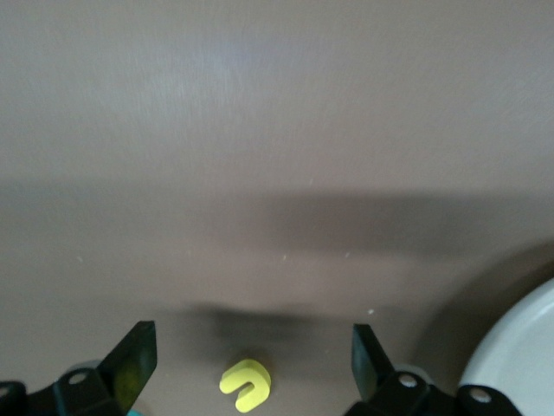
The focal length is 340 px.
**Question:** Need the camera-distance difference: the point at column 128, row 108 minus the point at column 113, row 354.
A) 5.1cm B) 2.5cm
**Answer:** A

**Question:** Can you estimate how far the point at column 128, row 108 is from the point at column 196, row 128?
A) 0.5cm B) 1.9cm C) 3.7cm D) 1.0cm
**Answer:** C

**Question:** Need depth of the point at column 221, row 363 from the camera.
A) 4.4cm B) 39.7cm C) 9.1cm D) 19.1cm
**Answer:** D

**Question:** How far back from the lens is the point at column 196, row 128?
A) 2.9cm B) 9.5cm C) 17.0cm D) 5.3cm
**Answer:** C

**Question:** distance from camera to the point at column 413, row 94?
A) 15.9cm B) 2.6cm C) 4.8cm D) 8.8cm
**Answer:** A

